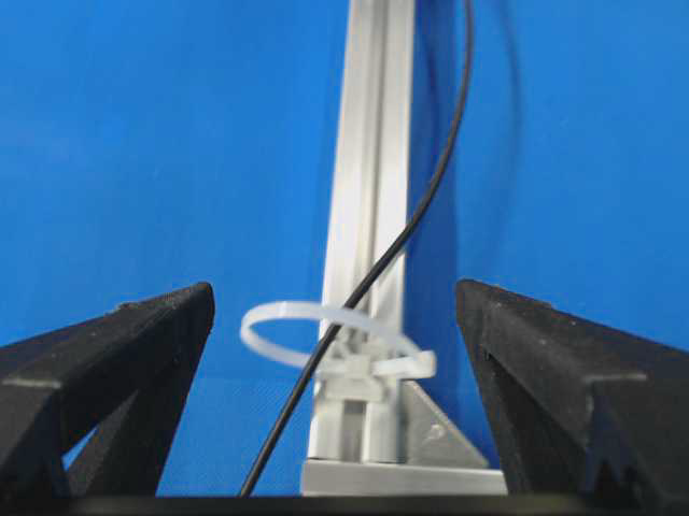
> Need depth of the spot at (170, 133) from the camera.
32.6 cm or so.
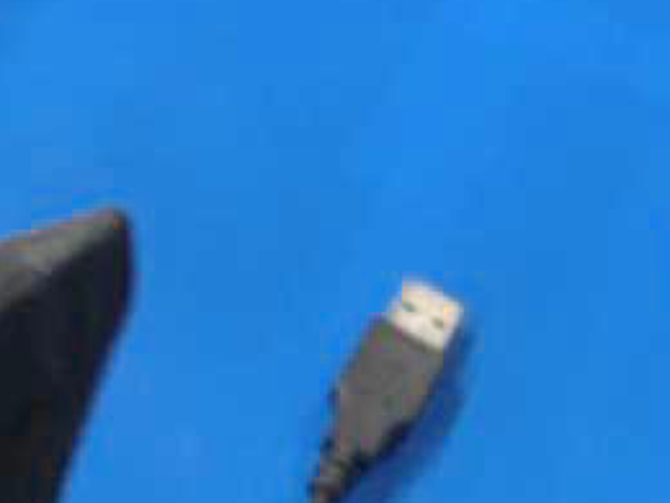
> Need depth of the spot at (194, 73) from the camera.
33.4 cm or so.
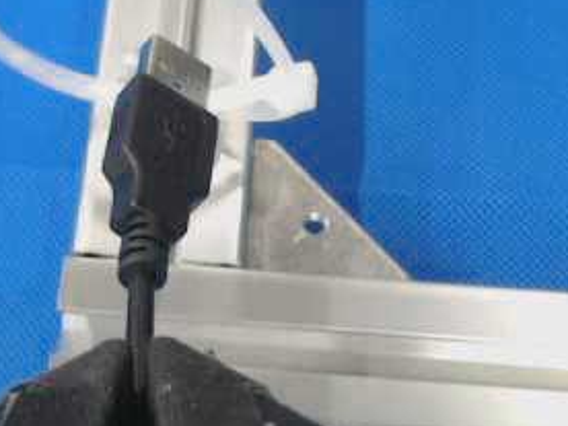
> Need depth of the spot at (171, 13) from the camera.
25.4 cm or so.
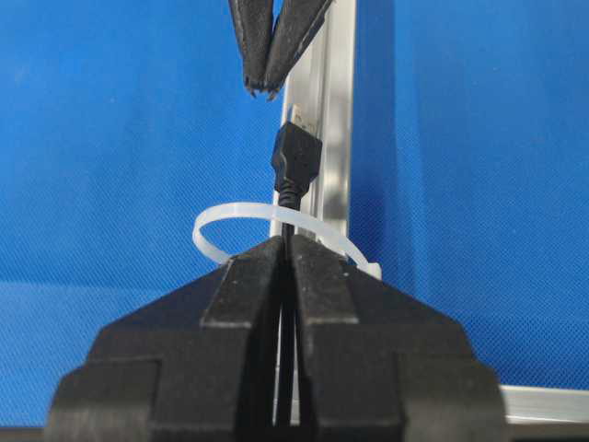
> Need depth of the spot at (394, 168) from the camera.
26.3 cm or so.
